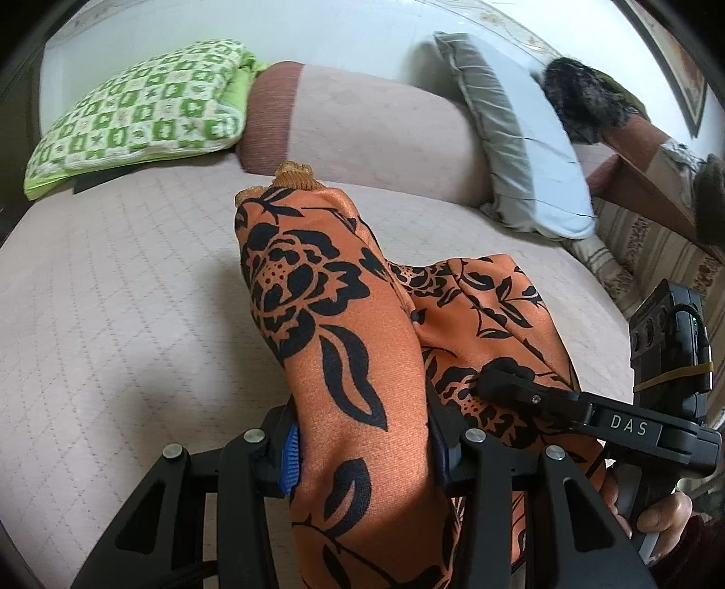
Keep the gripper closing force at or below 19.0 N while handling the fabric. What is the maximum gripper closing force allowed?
19.0 N
What distance separates the grey pillow at pixel <517, 136> from the camera, in meters?
The grey pillow at pixel <517, 136> sits about 0.398 m away.
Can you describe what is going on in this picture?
Black grippers are holding up an orange fabric with a black floral pattern over a light quilted bed or sofa with pillows at the back.
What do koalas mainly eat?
Koalas mainly eat eucalyptus leaves.
Which is the more faraway one, the orange cloth at pixel <345, 326> or the surface at <244, 403>?
I'd go with the surface at <244, 403>.
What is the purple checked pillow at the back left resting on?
The checked pillow at the back left is green and white, not purple, and it rests on the light quilted surface.
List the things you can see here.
patterned fabric, grippers, pillows, bolster, quilted cover, hand, framed picture
